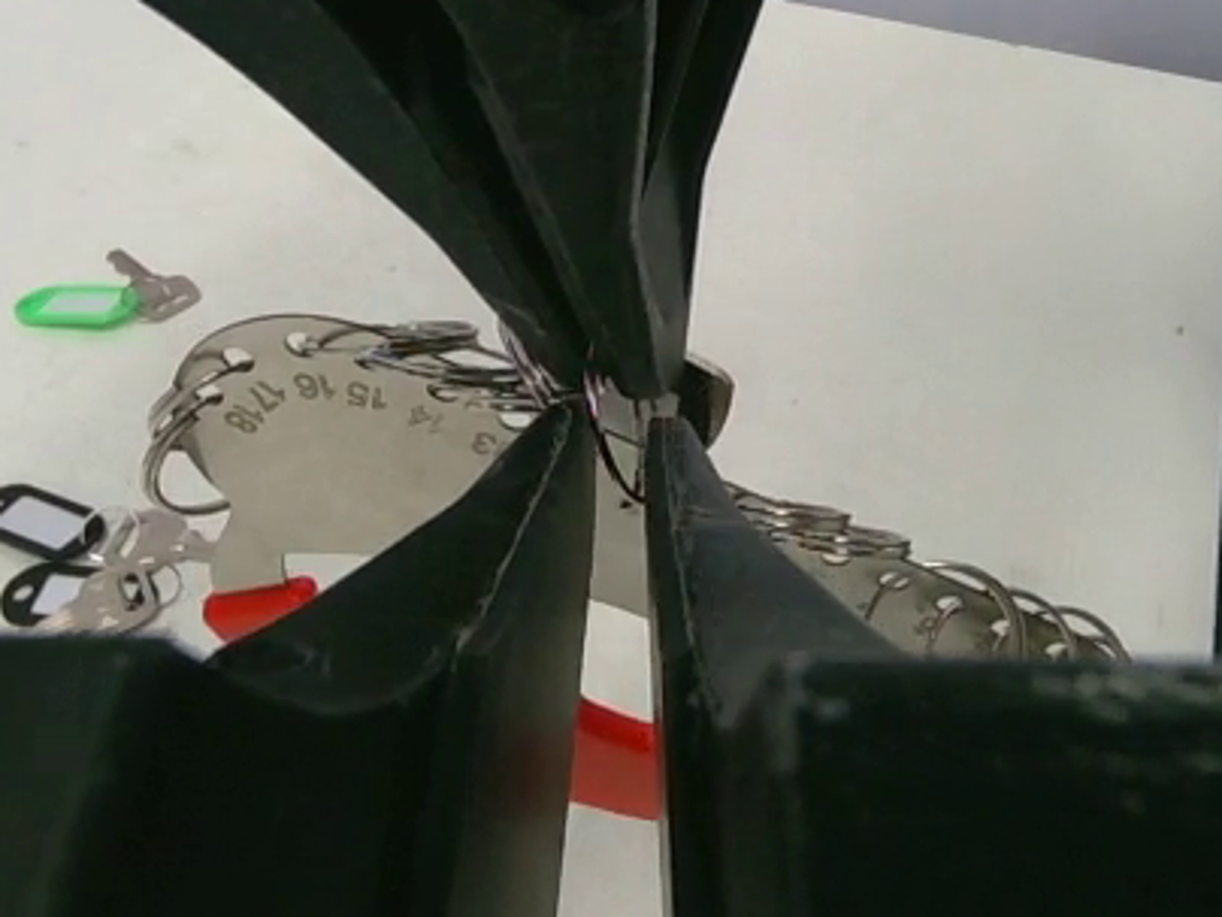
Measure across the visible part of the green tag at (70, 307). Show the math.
Actual size ≈ 4.9 cm
Edge pixels: (16, 307), (137, 307)
Size in pixels = 137 − 16 = 121 px
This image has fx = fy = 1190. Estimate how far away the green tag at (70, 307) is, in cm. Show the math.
Distance from the camera = focal length × actual size / size in pixels = 1190 × 4.9 / 121 = 48.2 cm
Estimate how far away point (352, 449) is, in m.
0.17
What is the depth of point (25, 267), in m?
0.48
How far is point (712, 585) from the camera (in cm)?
9.0
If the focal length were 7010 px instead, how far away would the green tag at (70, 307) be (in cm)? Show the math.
Distance from the camera = focal length × actual size / size in pixels = 7010 × 4.9 / 121 = 283.9 cm
